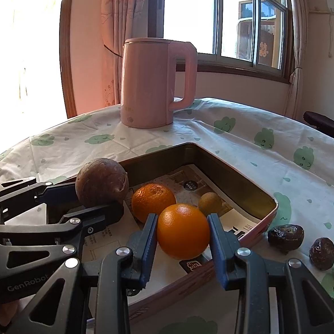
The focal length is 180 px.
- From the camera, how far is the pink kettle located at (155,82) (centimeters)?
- 35.5 centimeters
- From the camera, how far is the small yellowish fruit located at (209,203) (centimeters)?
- 17.8 centimeters
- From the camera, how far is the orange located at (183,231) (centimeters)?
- 9.8 centimeters
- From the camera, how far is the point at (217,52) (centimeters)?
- 117.9 centimeters
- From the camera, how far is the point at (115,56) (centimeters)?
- 79.2 centimeters
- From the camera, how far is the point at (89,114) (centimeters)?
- 43.4 centimeters
